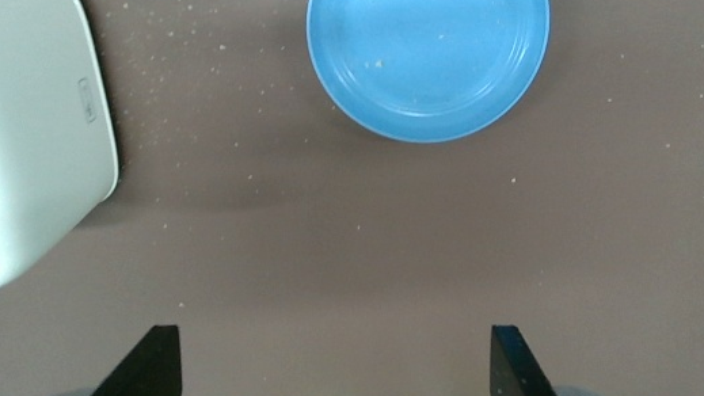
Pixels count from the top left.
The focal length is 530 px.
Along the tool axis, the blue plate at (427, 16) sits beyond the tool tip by 294 mm.
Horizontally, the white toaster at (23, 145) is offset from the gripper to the left.
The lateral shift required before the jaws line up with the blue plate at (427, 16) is 58 mm to the right.
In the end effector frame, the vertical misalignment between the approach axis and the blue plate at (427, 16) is 139 mm up.
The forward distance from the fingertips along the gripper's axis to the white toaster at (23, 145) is 202 mm.
